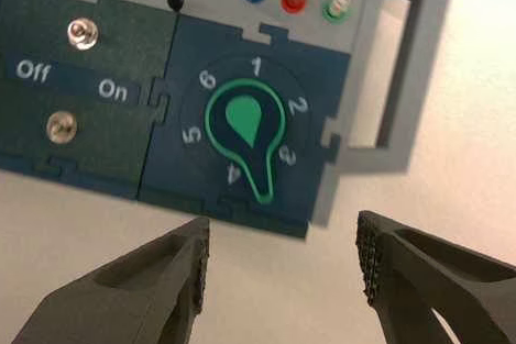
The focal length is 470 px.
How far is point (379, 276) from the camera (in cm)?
12.5
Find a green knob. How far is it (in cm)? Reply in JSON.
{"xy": [246, 129], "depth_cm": 24.4}
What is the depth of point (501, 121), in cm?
35.3
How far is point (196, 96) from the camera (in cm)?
26.4
